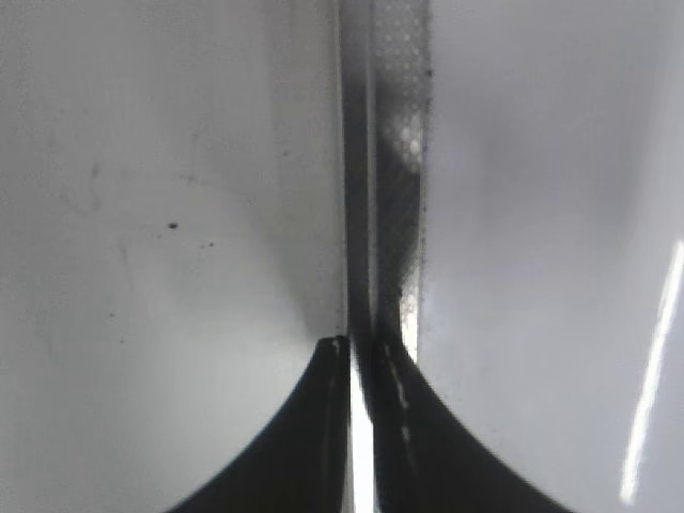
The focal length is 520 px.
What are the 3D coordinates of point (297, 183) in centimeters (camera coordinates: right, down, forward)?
(-0.9, -1.2, 11.1)

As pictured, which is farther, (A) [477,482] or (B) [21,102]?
(B) [21,102]

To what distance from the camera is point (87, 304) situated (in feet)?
0.39

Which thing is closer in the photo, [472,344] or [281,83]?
[281,83]

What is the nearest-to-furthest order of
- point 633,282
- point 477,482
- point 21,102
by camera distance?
point 477,482
point 21,102
point 633,282

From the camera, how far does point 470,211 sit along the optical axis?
0.12 meters

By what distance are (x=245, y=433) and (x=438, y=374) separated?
0.170ft

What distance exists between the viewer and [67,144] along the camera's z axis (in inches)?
4.20

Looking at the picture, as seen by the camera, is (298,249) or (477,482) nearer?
(477,482)

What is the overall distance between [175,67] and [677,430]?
0.15 meters

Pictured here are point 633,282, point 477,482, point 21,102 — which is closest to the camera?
point 477,482

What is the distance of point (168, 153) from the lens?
0.11 meters

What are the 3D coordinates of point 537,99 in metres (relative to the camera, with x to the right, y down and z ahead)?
(0.039, -0.028, 0.107)

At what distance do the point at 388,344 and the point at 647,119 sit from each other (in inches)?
2.83

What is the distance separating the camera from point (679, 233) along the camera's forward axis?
4.70 inches

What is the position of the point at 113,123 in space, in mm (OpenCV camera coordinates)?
(-45, -23, 105)

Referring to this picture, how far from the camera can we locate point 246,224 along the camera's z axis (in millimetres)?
114

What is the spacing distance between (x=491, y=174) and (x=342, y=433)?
61mm

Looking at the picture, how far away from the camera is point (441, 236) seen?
0.385 feet

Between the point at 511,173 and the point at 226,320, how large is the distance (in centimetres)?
7.2

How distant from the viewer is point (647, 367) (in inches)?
5.27

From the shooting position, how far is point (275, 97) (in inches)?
4.12

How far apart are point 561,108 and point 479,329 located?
0.05 meters
